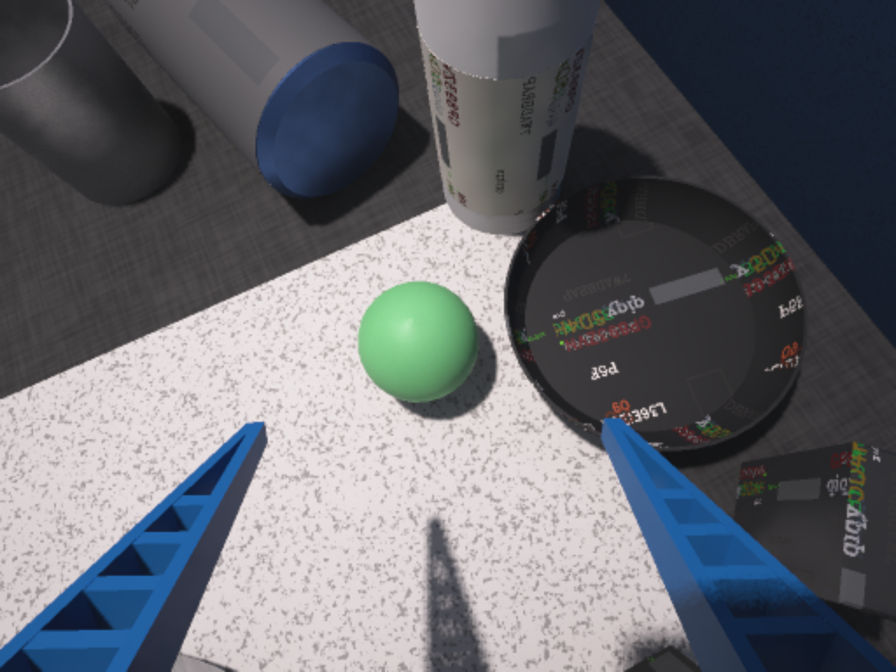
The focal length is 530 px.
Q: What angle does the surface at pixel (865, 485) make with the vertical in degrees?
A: 89
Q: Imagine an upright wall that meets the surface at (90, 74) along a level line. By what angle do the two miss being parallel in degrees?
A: 0
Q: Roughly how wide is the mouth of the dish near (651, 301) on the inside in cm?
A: 10
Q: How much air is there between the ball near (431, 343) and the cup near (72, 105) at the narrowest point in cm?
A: 13
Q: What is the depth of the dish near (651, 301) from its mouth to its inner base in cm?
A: 2
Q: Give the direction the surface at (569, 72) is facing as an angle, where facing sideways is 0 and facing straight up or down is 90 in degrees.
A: 1
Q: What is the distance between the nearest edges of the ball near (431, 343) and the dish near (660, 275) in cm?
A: 1
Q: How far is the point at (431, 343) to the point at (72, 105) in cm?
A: 16
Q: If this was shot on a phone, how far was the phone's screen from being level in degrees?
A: 19
